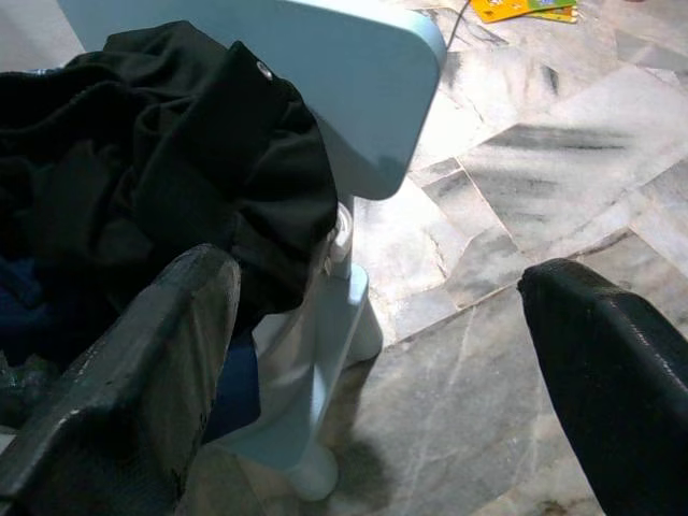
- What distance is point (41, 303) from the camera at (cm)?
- 24.7 cm.
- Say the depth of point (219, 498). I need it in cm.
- 74.1 cm.
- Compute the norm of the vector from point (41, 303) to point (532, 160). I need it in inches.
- 41.8 in.
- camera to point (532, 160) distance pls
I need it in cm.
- 106.4 cm.
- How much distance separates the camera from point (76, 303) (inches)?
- 9.7 in.
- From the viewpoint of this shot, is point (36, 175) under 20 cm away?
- No.
